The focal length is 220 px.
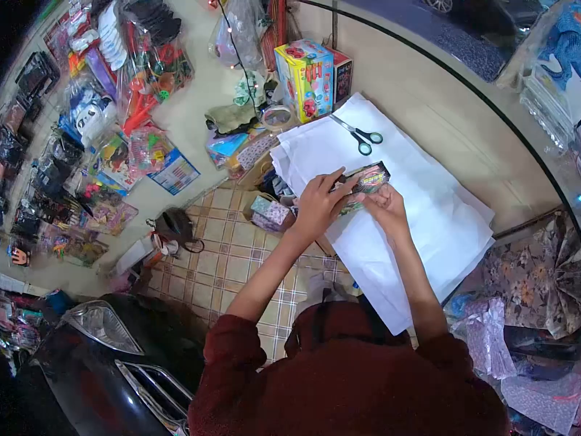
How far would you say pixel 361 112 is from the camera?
0.521 metres

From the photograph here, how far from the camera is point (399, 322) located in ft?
1.274

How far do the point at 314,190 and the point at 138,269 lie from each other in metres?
1.762

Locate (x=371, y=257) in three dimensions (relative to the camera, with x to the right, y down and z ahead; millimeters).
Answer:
(168, 84, 441)

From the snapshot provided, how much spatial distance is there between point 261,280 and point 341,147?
1.198ft

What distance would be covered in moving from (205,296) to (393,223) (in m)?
1.471

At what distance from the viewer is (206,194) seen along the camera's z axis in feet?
5.579

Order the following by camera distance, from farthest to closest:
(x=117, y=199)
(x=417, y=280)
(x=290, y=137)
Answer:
(x=117, y=199)
(x=290, y=137)
(x=417, y=280)

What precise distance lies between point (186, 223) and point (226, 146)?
81.8 cm

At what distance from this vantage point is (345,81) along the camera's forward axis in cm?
51.1

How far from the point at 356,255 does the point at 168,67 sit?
3.052 feet

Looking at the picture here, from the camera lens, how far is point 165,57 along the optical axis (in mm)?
584

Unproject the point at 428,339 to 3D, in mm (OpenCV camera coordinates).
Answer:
(257, 237, 320)

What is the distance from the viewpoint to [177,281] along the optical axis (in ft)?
4.946

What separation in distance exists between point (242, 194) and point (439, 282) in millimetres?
1521

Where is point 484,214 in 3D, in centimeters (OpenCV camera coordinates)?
(42.7, -0.7, 35.7)

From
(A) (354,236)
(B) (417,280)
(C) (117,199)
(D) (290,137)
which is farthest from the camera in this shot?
(C) (117,199)

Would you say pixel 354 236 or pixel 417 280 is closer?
pixel 417 280

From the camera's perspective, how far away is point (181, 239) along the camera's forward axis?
1.574 m

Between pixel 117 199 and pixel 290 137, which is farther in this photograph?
pixel 117 199

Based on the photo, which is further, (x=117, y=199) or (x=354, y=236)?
(x=117, y=199)

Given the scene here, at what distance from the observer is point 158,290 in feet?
4.844

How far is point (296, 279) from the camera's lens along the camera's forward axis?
1.413 m
